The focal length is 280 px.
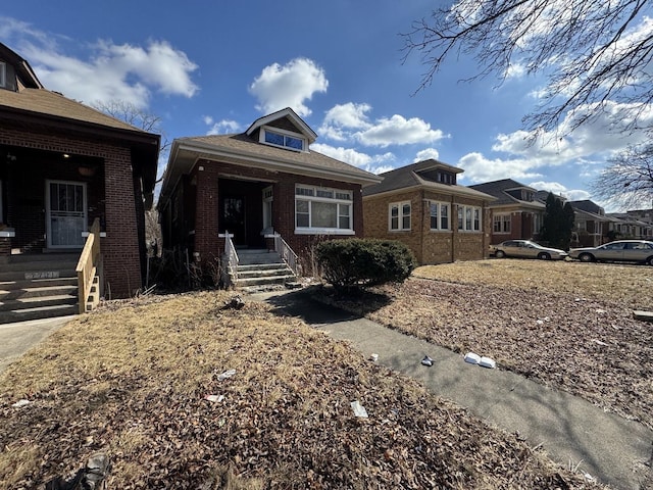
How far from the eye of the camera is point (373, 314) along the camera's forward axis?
6.07 metres

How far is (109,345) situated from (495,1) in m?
7.46

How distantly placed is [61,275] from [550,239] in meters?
35.2

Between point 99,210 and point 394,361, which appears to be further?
point 99,210

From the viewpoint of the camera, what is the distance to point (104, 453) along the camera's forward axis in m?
2.14

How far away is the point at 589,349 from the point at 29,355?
8.20 m

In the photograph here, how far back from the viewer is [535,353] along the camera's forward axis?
4.22 m

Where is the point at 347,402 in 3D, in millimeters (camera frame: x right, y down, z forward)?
(212, 1595, 2873)

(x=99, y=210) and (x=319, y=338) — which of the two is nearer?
(x=319, y=338)

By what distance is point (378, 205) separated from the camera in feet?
62.8

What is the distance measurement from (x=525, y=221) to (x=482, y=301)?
1059 inches

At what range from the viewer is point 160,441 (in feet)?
7.54

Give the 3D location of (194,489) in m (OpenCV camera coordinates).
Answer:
(-0.88, 1.62, 1.89)

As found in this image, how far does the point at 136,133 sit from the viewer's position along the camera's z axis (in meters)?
7.55

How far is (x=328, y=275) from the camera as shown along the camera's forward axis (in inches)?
293

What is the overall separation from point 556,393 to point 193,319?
5710 mm

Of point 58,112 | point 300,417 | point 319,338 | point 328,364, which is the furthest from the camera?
point 58,112

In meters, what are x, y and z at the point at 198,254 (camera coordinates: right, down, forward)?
(-4.17, 0.32, 9.25)

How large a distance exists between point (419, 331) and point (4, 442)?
200 inches

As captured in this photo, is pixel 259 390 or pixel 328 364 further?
pixel 328 364

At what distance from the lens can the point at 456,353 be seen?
4211mm

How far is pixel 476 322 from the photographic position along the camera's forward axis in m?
5.68

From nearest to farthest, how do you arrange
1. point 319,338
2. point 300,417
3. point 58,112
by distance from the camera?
point 300,417, point 319,338, point 58,112
